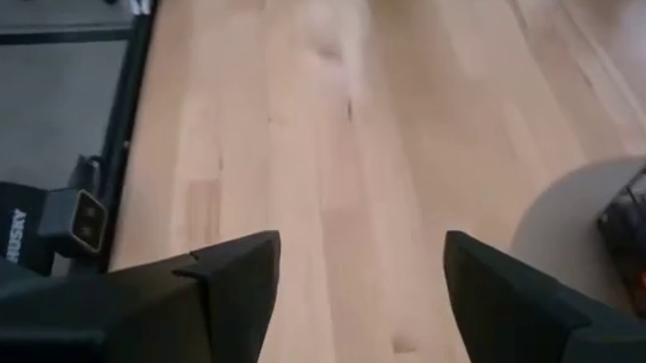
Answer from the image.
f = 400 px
Seen from the camera, the surface at <574, 231> lies at a depth of three hundred seventy-five millimetres.
The actual distance between the surface at <459, 111> and the surface at <574, 231> is close to one hundred seventy-one millimetres.
From where the picture was taken, the surface at <110, 234> is about three hundred fifty-seven millimetres away.
distance from the surface at <329, 165> to the surface at <151, 229> is roughly one hundred eighty-one millimetres
The camera depth at the surface at <416, 215> is three hundred eighty-seven millimetres.
The surface at <329, 165> has a depth from the camera of four hundred fourteen millimetres.
